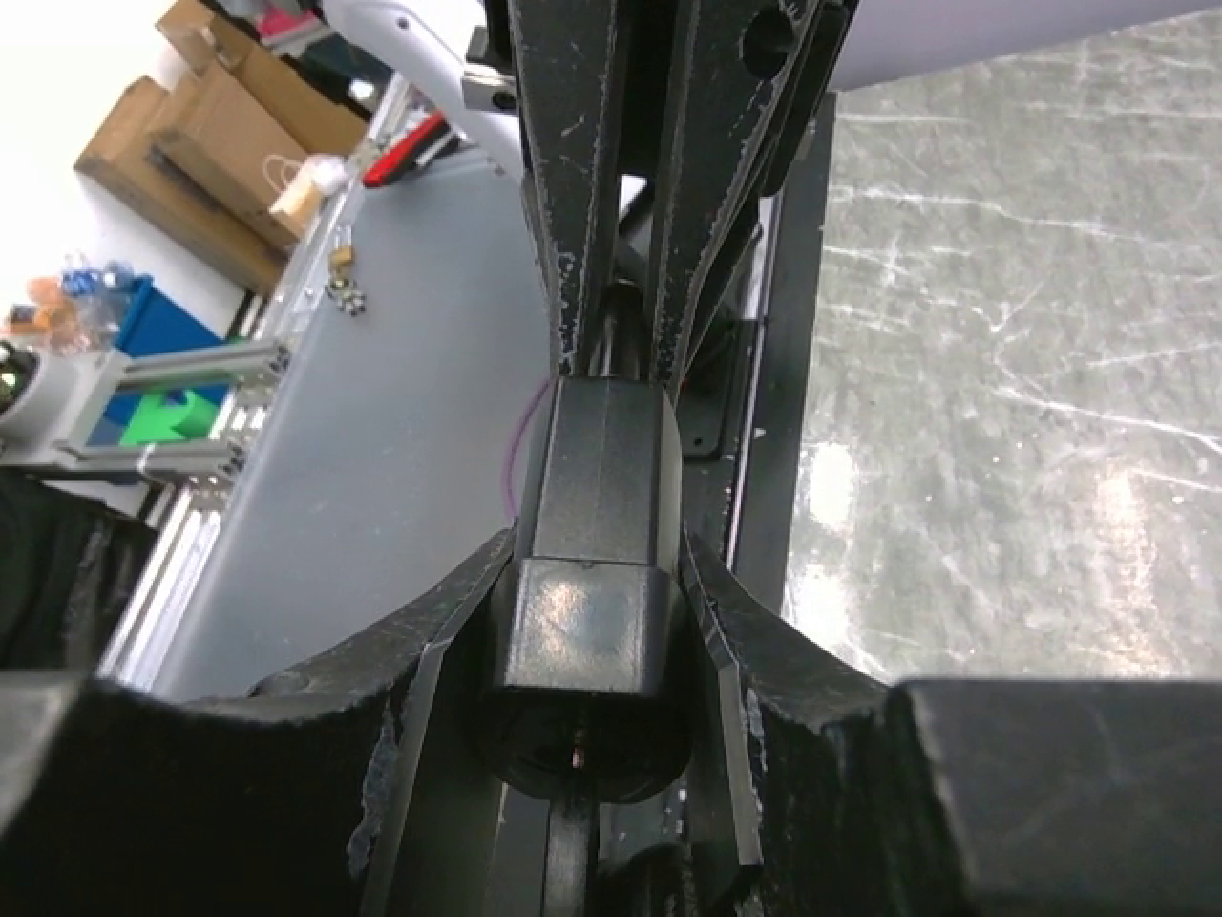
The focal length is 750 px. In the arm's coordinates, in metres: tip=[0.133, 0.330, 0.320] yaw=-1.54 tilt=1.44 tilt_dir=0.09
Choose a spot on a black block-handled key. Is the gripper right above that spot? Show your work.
Black block-handled key: pixel (583, 554)
Spot straight below the gripper: (862, 775)
Offset right in the picture: about 0.016 m (as if seen from straight overhead; perspective puts the point's pixel left of the landing spot)
Offset up in the picture: about -0.019 m (as if seen from straight overhead; perspective puts the point's pixel above the landing spot)
Picture right, in the arm's axes = (cos(yaw), sin(yaw)) = (cos(-1.54), sin(-1.54)) = (0.031, -1.000)
Picture up, in the arm's axes = (-sin(yaw), cos(yaw)) = (1.000, 0.031)
Move = offset right * picture right + offset up * picture up = 0.016 * (0.031, -1.000) + (-0.019) * (1.000, 0.031) = (-0.019, -0.017) m
New position = tip + move = (0.133, 0.330) + (-0.019, -0.017) = (0.114, 0.313) m
Distance to move = sqrt((-0.019)^2 + (-0.017)^2) = 0.025 m
Lined up (within 0.02 m)? 0.025 >= 0.02, so no
